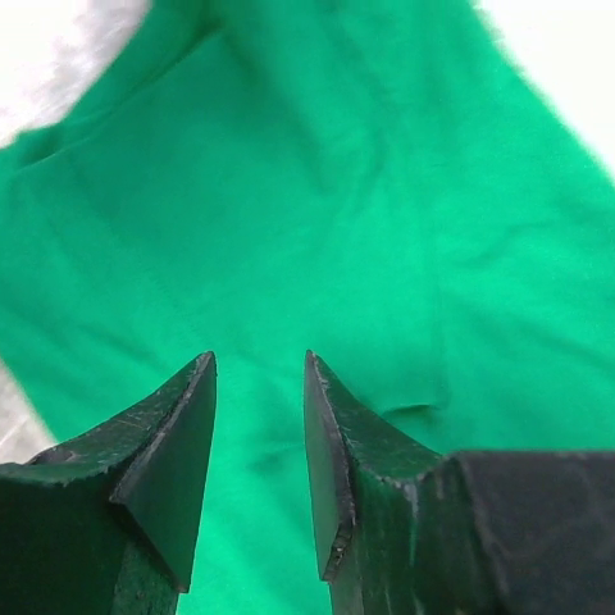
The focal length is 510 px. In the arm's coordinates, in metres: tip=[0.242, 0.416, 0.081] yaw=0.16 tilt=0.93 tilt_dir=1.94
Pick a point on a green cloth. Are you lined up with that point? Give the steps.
Green cloth: pixel (286, 178)
Spot straight below the gripper: (304, 353)
Offset right in the image ≈ -0.007 m
Offset up in the image ≈ 0.071 m
Image right, in the arm's axes = (cos(yaw), sin(yaw)) = (cos(0.16), sin(0.16)) = (0.987, 0.159)
Image up, in the arm's axes = (-sin(yaw), cos(yaw)) = (-0.159, 0.987)
Move = offset right × image right + offset up × image up = -0.007 × (0.987, 0.159) + 0.071 × (-0.159, 0.987) = (-0.018, 0.069) m
Target = tip + move = (0.242, 0.416) + (-0.018, 0.069) = (0.224, 0.485) m
Distance to move = √((-0.018)² + 0.069²) = 0.071 m
Lined up (within 0.02 m)? 0.071 ≥ 0.02, so no
